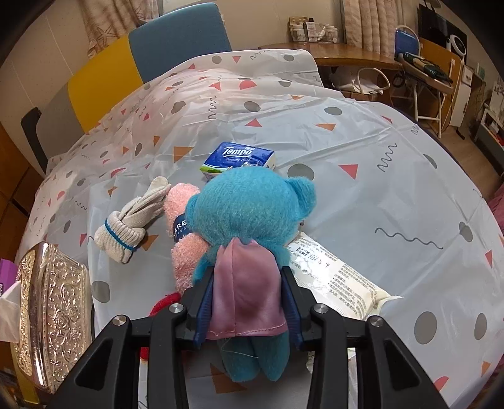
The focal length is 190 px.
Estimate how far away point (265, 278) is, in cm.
10.1
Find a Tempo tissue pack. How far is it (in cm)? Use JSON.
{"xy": [239, 157], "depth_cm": 20.8}
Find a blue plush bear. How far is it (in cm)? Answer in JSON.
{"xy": [249, 214], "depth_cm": 11.1}
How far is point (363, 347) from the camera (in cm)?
5.8
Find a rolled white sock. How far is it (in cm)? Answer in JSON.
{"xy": [132, 223], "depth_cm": 19.4}
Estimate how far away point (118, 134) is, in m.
0.457
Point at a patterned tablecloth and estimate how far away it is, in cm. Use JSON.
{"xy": [378, 141], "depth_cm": 21.8}
